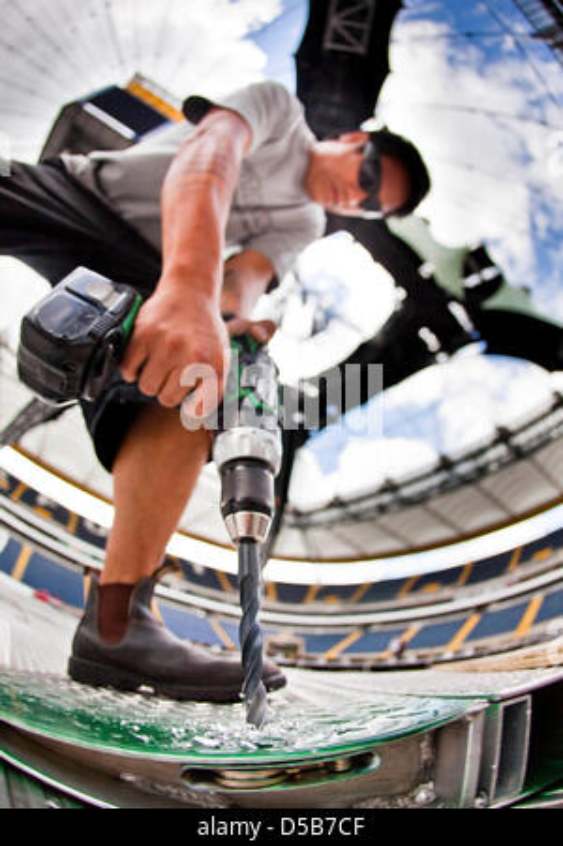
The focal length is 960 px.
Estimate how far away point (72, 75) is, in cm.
110.7
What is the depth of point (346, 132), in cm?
121.2
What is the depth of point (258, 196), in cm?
119.6
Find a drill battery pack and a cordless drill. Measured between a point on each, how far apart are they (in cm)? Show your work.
Drill battery pack: at (76, 338), depth ≈ 78.9 cm
Cordless drill: at (243, 438), depth ≈ 88.1 cm
Difference in the image plane ≈ 15.7 cm
Depth difference = 88.1 − 78.9 = 9.2 cm
Straight-line distance = √(difference in the image plane² + depth difference²) = √(15.7² + 9.2²) = 18.2 cm
